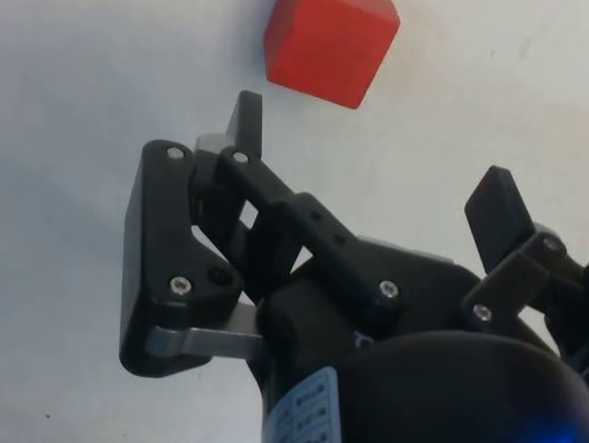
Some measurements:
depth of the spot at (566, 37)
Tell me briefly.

39.9 cm from the camera.

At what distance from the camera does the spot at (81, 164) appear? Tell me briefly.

Depth: 42.4 cm.

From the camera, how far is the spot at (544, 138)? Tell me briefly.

I'd estimate 43.9 cm.

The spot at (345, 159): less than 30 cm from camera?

no

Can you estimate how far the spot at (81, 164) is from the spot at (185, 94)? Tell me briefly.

Somewhere around 8.0 cm.

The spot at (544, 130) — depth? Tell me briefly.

Close to 43.5 cm.

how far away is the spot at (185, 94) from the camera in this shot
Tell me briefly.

40.1 cm.

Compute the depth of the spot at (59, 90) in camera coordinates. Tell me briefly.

39.4 cm from the camera.

